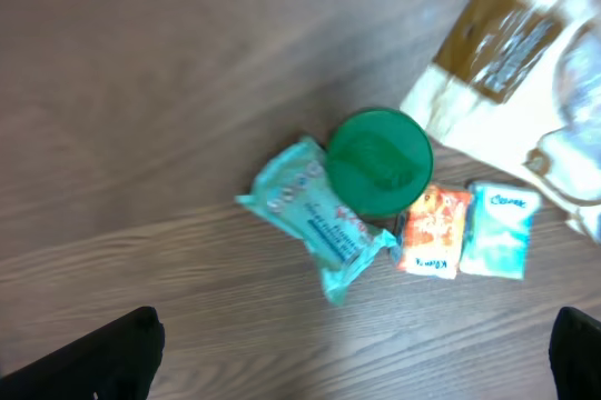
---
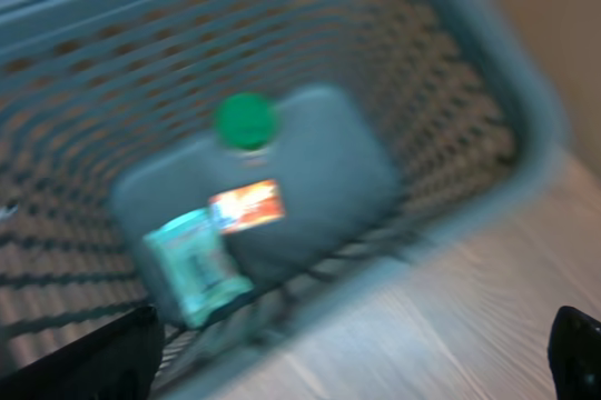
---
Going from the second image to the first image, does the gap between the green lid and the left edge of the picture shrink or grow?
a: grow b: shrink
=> a: grow
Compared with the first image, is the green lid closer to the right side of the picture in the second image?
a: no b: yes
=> a: no
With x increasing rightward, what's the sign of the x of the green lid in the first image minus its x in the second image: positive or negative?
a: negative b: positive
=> b: positive
